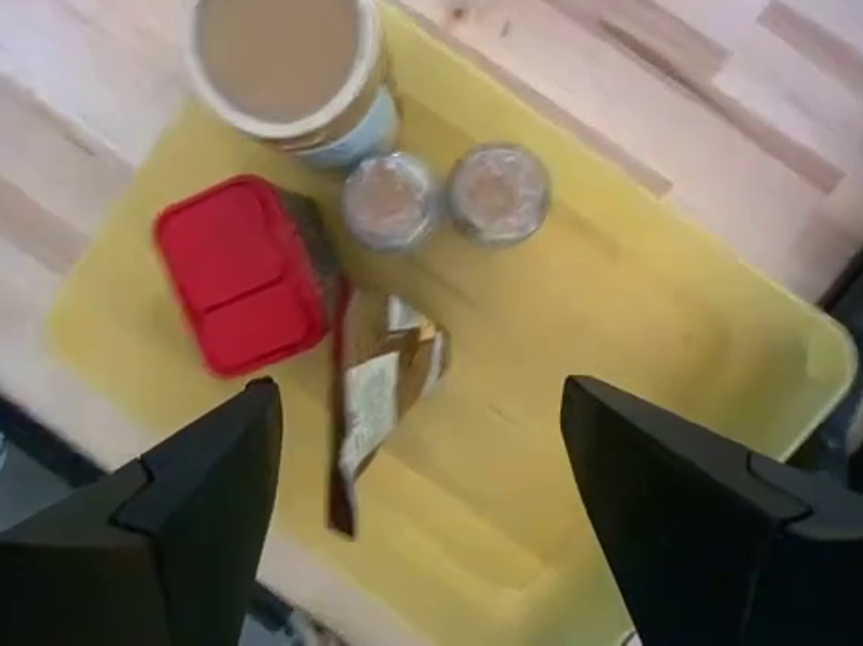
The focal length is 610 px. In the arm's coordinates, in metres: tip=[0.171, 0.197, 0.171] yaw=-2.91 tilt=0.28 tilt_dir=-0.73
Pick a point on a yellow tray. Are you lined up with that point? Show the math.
Yellow tray: pixel (661, 349)
Going straight down, the gripper lands at: (464, 300)
Error right in the picture ≈ 0.090 m
Error up in the picture ≈ -0.021 m
Picture right, in the arm's axes = (cos(yaw), sin(yaw)) = (cos(-2.91), sin(-2.91)) = (-0.973, -0.230)
Picture up, in the arm's axes = (-sin(yaw), cos(yaw)) = (0.230, -0.973)
Move = error right · picture right + error up · picture up = 0.090 · (-0.973, -0.230) + (-0.021) · (0.230, -0.973) = (-0.092, 0.000) m
Target = tip + move = (0.171, 0.197) + (-0.092, 0.000) = (0.079, 0.197) m
Distance to move = √((-0.092)² + 0.000²) = 0.092 m
Lined up (within 0.02 m)? 0.092 ≥ 0.02, so no
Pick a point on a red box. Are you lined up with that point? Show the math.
Red box: pixel (244, 273)
Going straight down, the gripper lands at: (464, 300)
Error right in the picture ≈ -0.074 m
Error up in the picture ≈ 0.017 m
Picture right, in the arm's axes = (cos(yaw), sin(yaw)) = (cos(-2.91), sin(-2.91)) = (-0.973, -0.230)
Picture up, in the arm's axes = (-sin(yaw), cos(yaw)) = (0.230, -0.973)
Move = error right · picture right + error up · picture up = -0.074 · (-0.973, -0.230) + 0.017 · (0.230, -0.973) = (0.076, 0.000) m
Target = tip + move = (0.171, 0.197) + (0.076, 0.000) = (0.247, 0.197) m
Distance to move = √(0.076² + 0.000²) = 0.076 m
Lined up (within 0.02 m)? 0.076 ≥ 0.02, so no
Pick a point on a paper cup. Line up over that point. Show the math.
Paper cup: pixel (283, 45)
Going straight down, the gripper lands at: (464, 300)
Error right in the picture ≈ -0.051 m
Error up in the picture ≈ 0.085 m
Picture right, in the arm's axes = (cos(yaw), sin(yaw)) = (cos(-2.91), sin(-2.91)) = (-0.973, -0.230)
Picture up, in the arm's axes = (-sin(yaw), cos(yaw)) = (0.230, -0.973)
Move = error right · picture right + error up · picture up = -0.051 · (-0.973, -0.230) + 0.085 · (0.230, -0.973) = (0.069, -0.071) m
Target = tip + move = (0.171, 0.197) + (0.069, -0.071) = (0.240, 0.126) m
Distance to move = √(0.069² + (-0.071)²) = 0.099 m
Lined up to begin with (within 0.02 m)? 0.099 ≥ 0.02, so no
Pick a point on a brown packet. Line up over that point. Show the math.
Brown packet: pixel (373, 396)
Going straight down, the gripper lands at: (464, 300)
Error right in the picture ≈ -0.029 m
Error up in the picture ≈ -0.025 m
Picture right, in the arm's axes = (cos(yaw), sin(yaw)) = (cos(-2.91), sin(-2.91)) = (-0.973, -0.230)
Picture up, in the arm's axes = (-sin(yaw), cos(yaw)) = (0.230, -0.973)
Move = error right · picture right + error up · picture up = -0.029 · (-0.973, -0.230) + (-0.025) · (0.230, -0.973) = (0.022, 0.031) m
Target = tip + move = (0.171, 0.197) + (0.022, 0.031) = (0.193, 0.228) m
Distance to move = √(0.022² + 0.031²) = 0.038 m
Lined up to begin with (within 0.02 m)? 0.038 ≥ 0.02, so no
